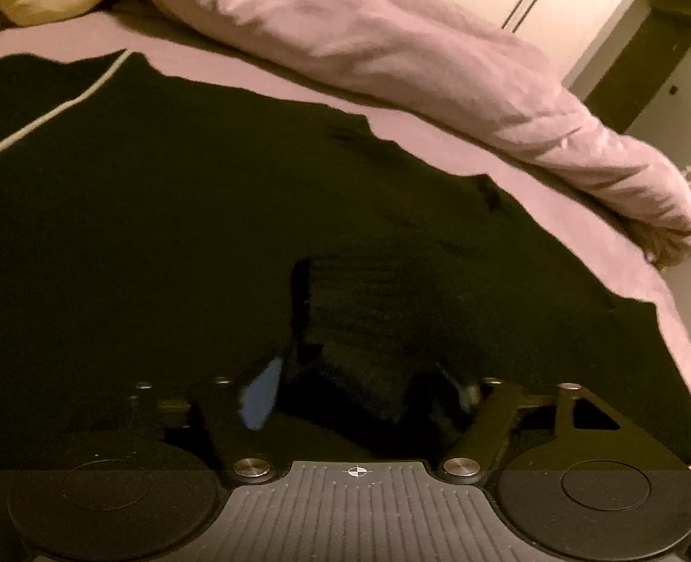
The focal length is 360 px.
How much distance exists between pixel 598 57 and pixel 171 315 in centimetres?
415.5

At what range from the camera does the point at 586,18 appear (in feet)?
3.92

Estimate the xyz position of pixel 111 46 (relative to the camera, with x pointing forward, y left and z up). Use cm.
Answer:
(28.6, 28.3, 27.8)

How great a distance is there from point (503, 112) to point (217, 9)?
38.2cm

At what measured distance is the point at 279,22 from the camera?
32.6cm

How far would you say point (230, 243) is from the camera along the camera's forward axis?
176mm

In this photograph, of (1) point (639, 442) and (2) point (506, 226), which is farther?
(2) point (506, 226)

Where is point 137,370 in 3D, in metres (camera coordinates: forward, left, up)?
(0.125, 0.086, -0.037)

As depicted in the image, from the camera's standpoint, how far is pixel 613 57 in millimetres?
2298

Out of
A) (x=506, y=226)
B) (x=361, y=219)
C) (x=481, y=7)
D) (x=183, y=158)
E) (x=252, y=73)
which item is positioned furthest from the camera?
(x=481, y=7)

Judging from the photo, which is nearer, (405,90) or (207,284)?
(207,284)

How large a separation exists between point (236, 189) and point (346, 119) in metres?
0.15

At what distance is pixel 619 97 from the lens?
2255 millimetres

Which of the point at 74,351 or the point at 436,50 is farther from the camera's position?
the point at 436,50

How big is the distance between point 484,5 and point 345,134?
184.4 centimetres

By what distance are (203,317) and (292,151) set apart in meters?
0.15

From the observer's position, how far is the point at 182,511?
46 mm

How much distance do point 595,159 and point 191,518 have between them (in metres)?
0.61

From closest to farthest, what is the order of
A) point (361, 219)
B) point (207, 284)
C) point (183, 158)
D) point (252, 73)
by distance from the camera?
point (207, 284) → point (183, 158) → point (361, 219) → point (252, 73)

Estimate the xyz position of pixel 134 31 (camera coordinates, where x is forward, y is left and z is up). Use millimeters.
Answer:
(329, 291, 337)

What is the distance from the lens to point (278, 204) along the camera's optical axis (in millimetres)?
207

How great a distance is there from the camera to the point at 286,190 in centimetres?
21.7

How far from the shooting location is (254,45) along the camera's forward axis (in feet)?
1.13
